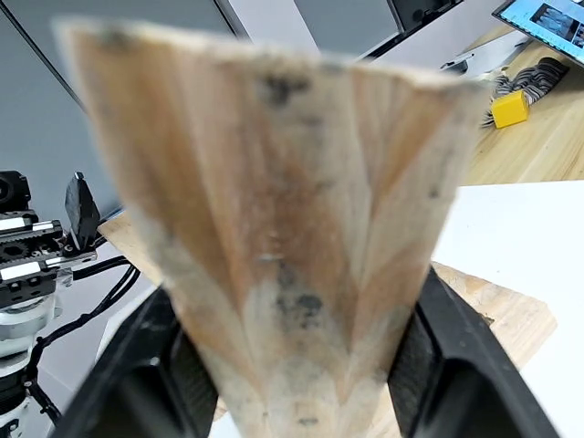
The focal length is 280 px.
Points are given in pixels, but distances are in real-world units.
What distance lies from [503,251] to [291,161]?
13.22 inches

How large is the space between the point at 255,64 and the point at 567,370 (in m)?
0.265

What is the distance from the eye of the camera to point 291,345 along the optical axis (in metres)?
0.058

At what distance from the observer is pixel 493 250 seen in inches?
11.94

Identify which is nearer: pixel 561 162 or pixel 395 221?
pixel 395 221

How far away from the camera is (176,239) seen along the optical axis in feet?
0.165

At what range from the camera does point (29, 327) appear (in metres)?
0.260

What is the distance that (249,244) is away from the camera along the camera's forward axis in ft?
0.165

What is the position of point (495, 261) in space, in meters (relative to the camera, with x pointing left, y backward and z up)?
(-0.207, -0.289, -0.034)

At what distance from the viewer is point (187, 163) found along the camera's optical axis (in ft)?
0.145

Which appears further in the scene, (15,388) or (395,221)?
(15,388)

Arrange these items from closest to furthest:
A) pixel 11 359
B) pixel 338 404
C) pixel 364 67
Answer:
pixel 364 67
pixel 338 404
pixel 11 359

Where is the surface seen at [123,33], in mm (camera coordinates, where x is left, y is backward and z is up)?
(23, -37, 26)

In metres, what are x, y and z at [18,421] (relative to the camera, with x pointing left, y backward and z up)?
(0.309, -0.296, -0.213)

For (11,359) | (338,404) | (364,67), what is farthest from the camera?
(11,359)

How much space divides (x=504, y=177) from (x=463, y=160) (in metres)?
0.462

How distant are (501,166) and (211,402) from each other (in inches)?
20.53

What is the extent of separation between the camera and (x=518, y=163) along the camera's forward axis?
416 mm

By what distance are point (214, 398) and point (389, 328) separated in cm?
4.5

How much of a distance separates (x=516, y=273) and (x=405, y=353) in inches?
10.90

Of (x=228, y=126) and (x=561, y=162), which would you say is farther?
(x=561, y=162)

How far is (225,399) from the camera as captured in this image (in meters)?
0.067

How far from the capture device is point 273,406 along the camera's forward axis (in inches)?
2.66
